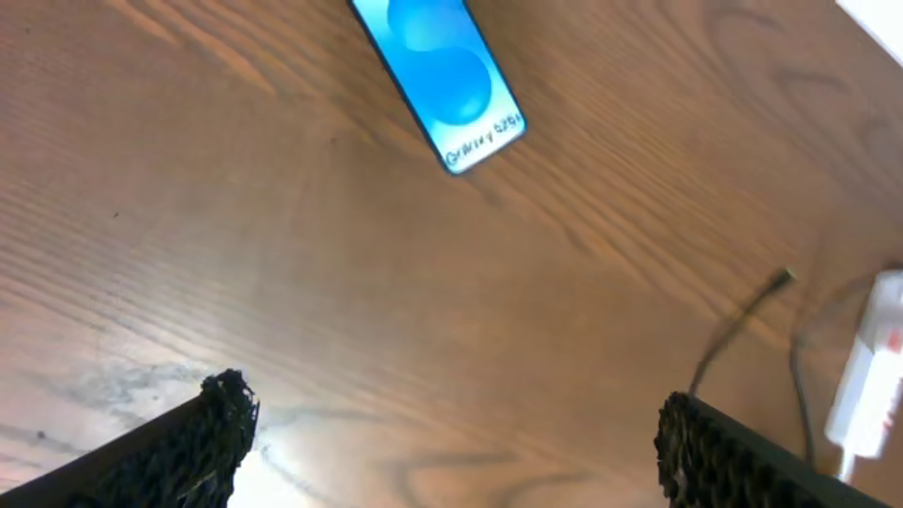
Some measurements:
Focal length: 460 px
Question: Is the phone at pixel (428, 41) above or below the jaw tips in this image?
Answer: above

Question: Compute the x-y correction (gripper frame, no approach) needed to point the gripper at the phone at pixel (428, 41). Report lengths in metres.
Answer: 0.020 left; 0.065 up

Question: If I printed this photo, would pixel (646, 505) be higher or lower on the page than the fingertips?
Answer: lower

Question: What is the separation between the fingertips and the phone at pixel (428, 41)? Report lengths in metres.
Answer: 0.299

